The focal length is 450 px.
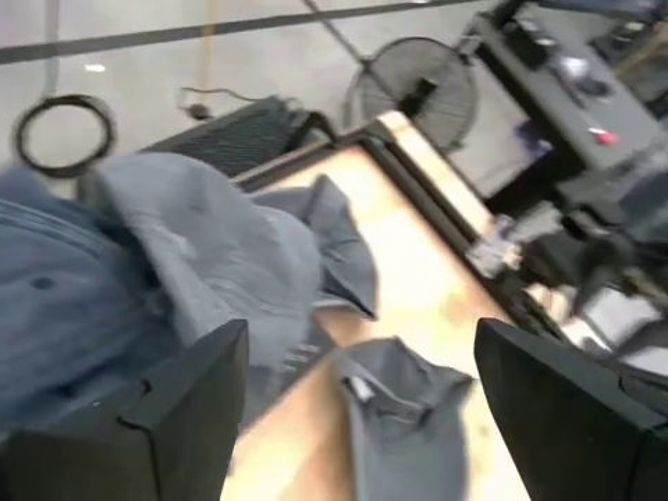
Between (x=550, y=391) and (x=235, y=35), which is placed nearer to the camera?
(x=550, y=391)

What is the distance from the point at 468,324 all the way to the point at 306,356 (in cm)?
41.3

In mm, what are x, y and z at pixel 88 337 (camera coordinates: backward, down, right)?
(-218, 43, -122)

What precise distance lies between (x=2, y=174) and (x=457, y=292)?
65.7 cm

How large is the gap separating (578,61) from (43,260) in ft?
4.522

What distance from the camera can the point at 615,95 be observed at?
1261 mm

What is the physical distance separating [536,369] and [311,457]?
1.502 ft

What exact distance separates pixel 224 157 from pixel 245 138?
0.094 meters

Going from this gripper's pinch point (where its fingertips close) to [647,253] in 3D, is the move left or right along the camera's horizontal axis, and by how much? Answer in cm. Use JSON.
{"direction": "right", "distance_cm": 25.9}

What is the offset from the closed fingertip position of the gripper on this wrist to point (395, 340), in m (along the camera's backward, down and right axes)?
(-0.487, 0.098, 0.075)

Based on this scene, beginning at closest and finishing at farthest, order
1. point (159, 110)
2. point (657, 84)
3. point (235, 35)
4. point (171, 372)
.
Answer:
point (171, 372) < point (159, 110) < point (235, 35) < point (657, 84)

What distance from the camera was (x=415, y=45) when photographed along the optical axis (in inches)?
78.70

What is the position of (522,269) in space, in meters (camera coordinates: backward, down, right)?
(-0.788, 0.033, 0.326)

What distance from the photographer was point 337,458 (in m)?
0.502

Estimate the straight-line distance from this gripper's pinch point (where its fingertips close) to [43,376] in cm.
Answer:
17.2

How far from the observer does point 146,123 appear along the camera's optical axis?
1.673 m

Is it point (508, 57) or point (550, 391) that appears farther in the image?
point (508, 57)

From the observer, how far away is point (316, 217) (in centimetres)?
58.7

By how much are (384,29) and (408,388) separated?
3075 millimetres

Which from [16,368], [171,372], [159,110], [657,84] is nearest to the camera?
[171,372]

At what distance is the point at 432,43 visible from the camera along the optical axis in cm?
196.0

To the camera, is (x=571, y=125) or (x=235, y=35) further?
(x=235, y=35)

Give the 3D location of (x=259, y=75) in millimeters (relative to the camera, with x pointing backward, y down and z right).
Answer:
(-2182, -849, -363)

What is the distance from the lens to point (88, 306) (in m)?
0.222

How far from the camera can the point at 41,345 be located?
205 millimetres

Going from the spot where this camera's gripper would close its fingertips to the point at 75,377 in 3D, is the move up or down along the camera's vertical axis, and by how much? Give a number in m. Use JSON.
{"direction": "down", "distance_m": 0.041}

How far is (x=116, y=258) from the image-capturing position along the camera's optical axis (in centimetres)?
23.5
